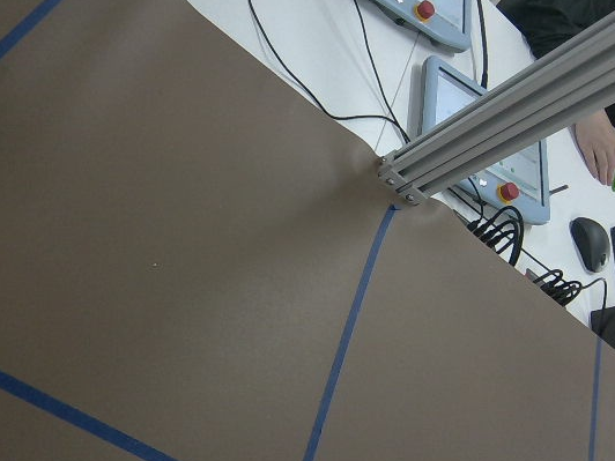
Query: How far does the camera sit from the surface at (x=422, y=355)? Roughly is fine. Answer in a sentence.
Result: The distance between the lens and the surface at (x=422, y=355) is 582 millimetres.
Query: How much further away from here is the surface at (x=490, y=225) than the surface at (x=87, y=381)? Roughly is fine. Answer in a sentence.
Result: Relative to the camera, the surface at (x=490, y=225) is deeper than the surface at (x=87, y=381) by 415 millimetres.
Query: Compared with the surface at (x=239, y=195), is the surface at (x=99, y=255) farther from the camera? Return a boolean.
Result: False
